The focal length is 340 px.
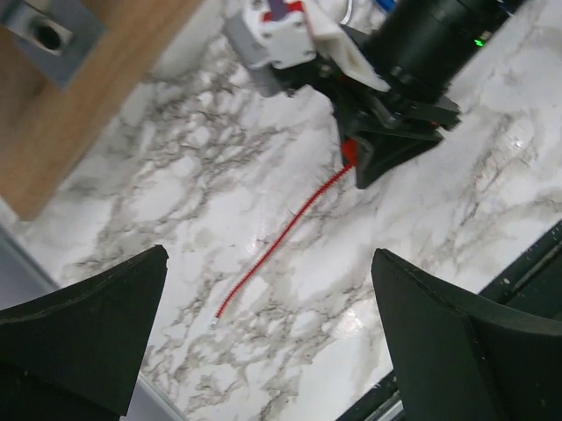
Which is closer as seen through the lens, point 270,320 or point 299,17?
point 299,17

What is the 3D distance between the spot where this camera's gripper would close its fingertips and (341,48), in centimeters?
10.3

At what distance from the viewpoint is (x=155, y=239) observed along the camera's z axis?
0.444 m

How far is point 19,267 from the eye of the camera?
0.508 m

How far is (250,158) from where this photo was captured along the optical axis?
1.356ft

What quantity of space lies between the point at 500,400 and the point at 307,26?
0.146 metres

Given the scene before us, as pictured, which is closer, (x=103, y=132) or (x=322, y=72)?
(x=322, y=72)

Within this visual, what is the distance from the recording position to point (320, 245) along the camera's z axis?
1.334ft

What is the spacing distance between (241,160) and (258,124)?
0.151 ft

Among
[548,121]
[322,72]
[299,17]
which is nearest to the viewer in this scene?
[299,17]

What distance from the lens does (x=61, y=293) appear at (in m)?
0.094

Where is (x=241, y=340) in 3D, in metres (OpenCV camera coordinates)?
(-0.054, 0.160, 0.434)

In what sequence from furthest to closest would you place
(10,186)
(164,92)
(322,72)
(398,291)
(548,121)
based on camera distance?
1. (10,186)
2. (164,92)
3. (548,121)
4. (322,72)
5. (398,291)

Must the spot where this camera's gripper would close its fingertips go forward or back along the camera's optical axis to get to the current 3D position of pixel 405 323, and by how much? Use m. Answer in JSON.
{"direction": "back", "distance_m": 0.038}

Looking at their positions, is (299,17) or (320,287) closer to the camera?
(299,17)

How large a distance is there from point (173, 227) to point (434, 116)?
334 mm

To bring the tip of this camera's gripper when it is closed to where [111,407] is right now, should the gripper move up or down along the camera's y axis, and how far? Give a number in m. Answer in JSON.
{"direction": "down", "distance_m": 0.039}

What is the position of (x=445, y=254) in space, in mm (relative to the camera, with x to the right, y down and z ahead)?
(181, 45, 383)

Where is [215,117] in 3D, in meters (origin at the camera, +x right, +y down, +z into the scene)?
(-0.082, -0.119, 0.417)

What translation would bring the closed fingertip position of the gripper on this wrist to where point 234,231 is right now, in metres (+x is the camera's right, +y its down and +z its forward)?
(-0.054, 0.001, 0.275)

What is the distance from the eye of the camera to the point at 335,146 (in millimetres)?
395

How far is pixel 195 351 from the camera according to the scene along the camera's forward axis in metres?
0.447

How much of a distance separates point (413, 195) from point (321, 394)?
0.869ft

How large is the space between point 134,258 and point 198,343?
0.355 metres

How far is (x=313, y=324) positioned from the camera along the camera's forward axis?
0.416 m

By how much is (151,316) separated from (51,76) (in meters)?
0.445

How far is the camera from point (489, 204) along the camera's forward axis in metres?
0.371
